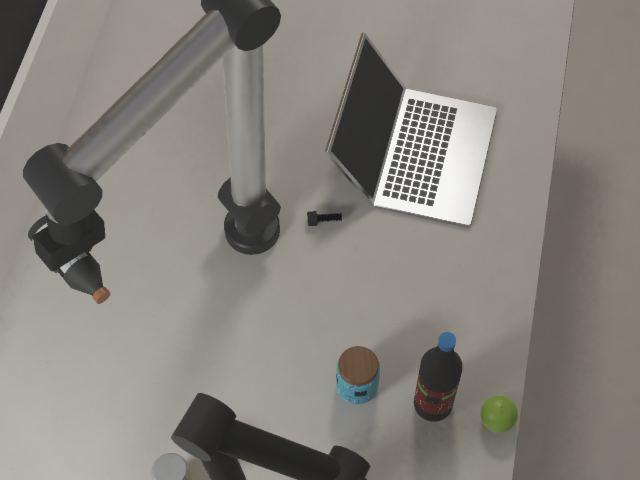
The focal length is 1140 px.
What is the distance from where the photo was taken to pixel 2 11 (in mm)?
2758

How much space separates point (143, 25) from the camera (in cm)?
267.1

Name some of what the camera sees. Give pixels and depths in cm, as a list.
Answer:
- laptop [409, 143]: 248.9 cm
- jar [357, 375]: 212.6 cm

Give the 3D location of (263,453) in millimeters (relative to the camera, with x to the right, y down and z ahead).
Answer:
(-82, 308, 1644)

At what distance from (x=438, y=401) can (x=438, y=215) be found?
0.46m

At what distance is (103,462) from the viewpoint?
7.076 ft

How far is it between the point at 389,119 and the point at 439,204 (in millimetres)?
228

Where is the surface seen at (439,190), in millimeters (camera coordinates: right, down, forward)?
(255, -106, 2432)

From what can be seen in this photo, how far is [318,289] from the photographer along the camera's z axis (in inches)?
91.81

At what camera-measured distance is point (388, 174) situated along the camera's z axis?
96.54 inches

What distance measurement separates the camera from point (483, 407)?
2.16 metres

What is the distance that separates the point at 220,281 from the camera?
2342 mm

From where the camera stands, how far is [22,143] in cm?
231.5

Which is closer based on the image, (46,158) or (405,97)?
(46,158)

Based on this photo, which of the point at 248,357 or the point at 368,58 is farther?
the point at 368,58

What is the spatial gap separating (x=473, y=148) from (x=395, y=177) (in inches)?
7.39

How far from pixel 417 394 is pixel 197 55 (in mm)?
779

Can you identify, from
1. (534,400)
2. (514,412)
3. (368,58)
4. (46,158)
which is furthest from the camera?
(534,400)
